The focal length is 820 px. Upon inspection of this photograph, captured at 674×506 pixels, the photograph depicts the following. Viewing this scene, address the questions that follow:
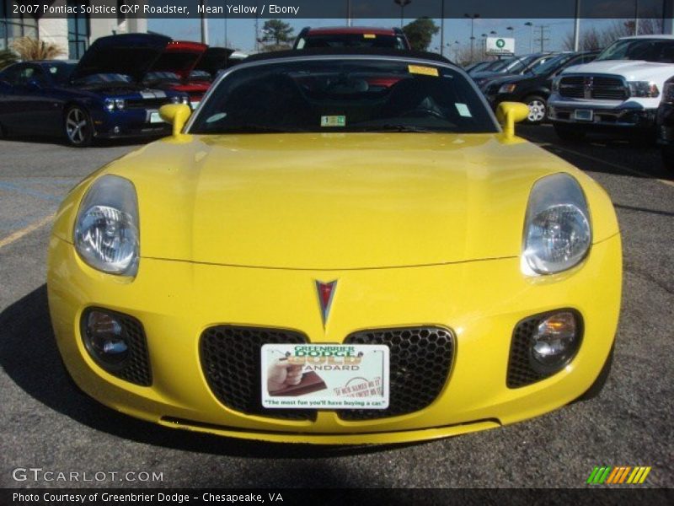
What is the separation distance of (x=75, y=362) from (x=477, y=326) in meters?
1.19

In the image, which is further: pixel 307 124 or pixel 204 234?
pixel 307 124

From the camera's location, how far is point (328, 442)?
2.30 meters

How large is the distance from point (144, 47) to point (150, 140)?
7.01ft

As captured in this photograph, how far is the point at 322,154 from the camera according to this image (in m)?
3.05

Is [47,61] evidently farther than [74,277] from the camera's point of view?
Yes

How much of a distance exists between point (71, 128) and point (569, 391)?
1062cm

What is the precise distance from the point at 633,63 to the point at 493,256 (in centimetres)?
997

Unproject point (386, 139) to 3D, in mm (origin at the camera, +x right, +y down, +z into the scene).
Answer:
(204, -470, 3400)

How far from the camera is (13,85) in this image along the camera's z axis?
41.1 feet

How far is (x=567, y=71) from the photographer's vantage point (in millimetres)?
11906

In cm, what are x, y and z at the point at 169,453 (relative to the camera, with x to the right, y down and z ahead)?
(-52, 62, 253)

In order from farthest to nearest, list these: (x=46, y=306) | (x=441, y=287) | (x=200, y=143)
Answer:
(x=46, y=306) → (x=200, y=143) → (x=441, y=287)

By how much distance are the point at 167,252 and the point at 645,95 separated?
971 centimetres

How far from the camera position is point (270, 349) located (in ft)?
7.22

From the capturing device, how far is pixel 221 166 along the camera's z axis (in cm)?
290

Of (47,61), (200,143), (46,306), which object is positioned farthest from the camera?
(47,61)

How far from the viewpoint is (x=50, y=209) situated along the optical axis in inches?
259

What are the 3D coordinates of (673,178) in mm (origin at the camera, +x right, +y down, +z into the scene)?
(3329, -738, 8117)

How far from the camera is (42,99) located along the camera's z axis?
12.1m

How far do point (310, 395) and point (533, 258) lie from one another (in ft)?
2.51

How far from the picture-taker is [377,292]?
2.25 m

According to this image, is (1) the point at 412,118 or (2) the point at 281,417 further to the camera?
(1) the point at 412,118
